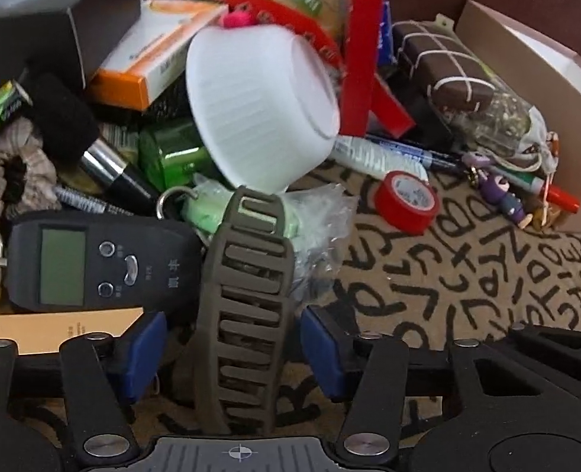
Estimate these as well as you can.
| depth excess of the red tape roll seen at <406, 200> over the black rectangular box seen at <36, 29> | 13.6 centimetres |
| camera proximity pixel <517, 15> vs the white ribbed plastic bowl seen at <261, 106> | the white ribbed plastic bowl seen at <261, 106> |
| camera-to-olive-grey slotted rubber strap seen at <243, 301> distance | 16.2 centimetres |
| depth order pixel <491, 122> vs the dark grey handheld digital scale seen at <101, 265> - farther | pixel <491, 122> |
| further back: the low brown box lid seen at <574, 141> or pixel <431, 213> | the low brown box lid seen at <574, 141> |
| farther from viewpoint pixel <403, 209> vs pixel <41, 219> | pixel <403, 209> |
